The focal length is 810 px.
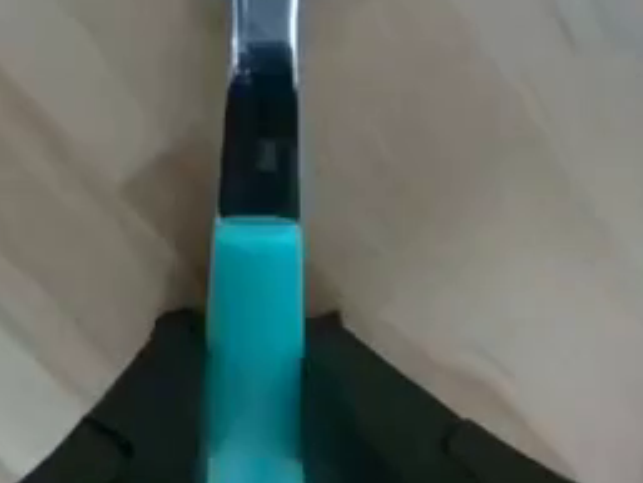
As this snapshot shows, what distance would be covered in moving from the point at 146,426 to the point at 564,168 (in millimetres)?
53

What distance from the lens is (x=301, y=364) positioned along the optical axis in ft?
0.311

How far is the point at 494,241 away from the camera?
0.097 metres

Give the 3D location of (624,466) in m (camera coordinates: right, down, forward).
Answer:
(0.039, 0.030, 0.115)

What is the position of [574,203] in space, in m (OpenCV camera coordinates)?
(0.027, -0.004, 0.096)

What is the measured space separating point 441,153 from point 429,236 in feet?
0.033

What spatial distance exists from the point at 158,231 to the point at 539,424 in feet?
0.182

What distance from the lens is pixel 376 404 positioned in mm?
81

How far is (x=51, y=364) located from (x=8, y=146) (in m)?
0.030

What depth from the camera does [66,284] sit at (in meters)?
0.094

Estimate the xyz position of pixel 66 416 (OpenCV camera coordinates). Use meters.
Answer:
(-0.034, 0.023, 0.104)

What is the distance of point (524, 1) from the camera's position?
84 mm

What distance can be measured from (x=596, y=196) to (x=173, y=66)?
0.049m

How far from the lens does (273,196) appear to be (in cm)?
8.7

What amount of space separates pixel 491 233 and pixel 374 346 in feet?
0.064

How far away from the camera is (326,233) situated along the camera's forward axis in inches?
3.72

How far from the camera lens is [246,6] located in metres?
0.079

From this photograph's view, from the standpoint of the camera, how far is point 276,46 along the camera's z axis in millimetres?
81
